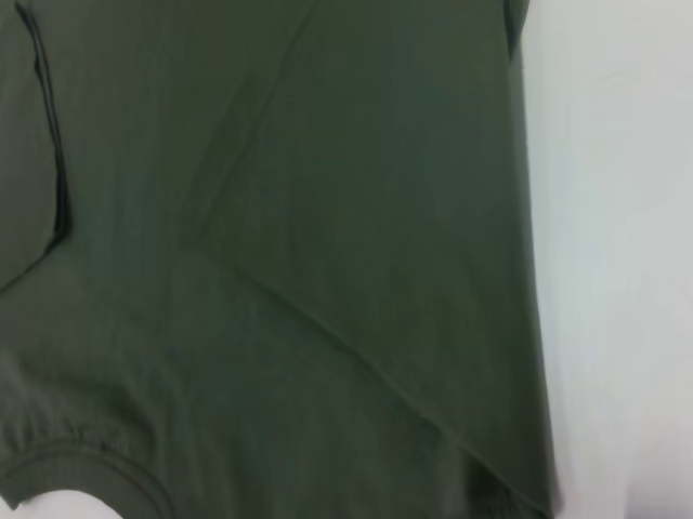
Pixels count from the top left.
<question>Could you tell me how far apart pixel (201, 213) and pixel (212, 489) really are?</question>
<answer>About 13.2 cm apart.</answer>
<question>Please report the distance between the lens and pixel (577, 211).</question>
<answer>Around 22.2 cm.</answer>
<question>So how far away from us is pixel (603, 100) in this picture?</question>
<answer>22.1 cm.</answer>
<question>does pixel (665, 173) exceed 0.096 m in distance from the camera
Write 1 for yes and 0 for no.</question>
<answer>1</answer>
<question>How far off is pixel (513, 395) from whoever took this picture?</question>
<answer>Depth: 22.9 cm.</answer>
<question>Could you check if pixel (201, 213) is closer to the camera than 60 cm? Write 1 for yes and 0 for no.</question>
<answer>1</answer>
